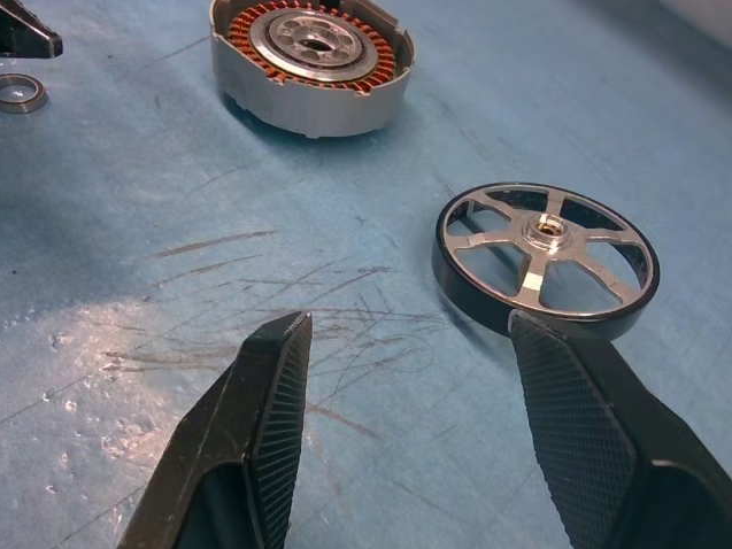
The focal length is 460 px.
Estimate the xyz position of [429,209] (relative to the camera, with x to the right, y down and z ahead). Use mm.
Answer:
(30, -31, 216)

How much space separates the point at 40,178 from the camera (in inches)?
6.71

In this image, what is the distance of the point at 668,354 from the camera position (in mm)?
203

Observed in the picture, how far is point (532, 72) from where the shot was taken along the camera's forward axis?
12.49 inches

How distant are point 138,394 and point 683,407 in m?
0.209

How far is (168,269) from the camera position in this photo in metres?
0.164

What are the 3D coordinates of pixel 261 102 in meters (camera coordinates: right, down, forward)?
(-0.048, -0.078, 0.206)

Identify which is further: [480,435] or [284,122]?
[284,122]

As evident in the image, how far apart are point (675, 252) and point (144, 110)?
0.909 ft

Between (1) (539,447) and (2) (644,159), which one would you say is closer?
(1) (539,447)

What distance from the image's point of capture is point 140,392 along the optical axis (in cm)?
13.9

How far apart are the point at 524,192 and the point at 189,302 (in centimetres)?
15.7

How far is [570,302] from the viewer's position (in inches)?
8.05

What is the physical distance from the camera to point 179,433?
0.218 feet

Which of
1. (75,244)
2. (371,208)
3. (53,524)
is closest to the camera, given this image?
(53,524)

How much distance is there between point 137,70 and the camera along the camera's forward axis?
0.217 m

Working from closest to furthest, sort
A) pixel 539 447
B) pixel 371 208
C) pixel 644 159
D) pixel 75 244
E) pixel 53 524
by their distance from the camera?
pixel 539 447, pixel 53 524, pixel 75 244, pixel 371 208, pixel 644 159

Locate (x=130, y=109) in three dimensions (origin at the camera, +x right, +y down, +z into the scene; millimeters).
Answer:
(-106, -74, 202)

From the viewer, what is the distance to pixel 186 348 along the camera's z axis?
5.90 inches

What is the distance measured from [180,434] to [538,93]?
31.2cm

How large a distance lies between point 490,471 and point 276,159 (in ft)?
0.511

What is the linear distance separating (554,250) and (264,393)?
0.475 ft

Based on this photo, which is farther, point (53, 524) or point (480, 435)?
point (480, 435)
